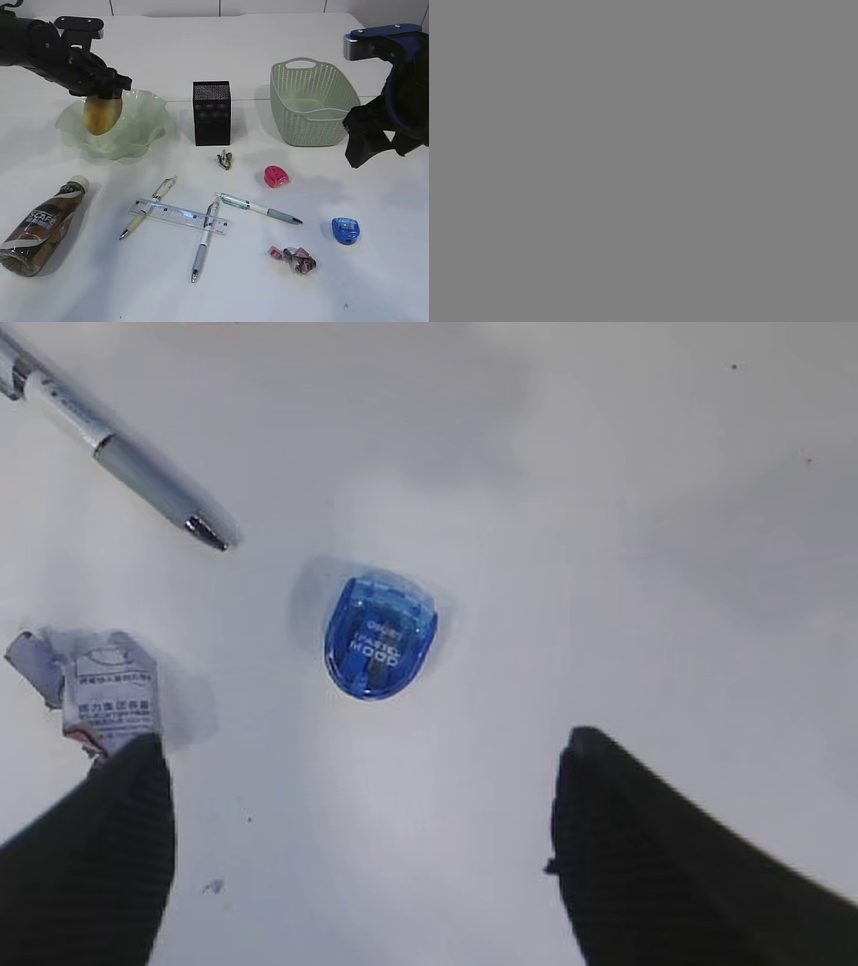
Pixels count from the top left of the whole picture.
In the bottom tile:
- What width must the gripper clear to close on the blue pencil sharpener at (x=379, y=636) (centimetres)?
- I'd put it at 3.7 centimetres.
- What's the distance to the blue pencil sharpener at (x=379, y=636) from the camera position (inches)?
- Maybe 10.5 inches.
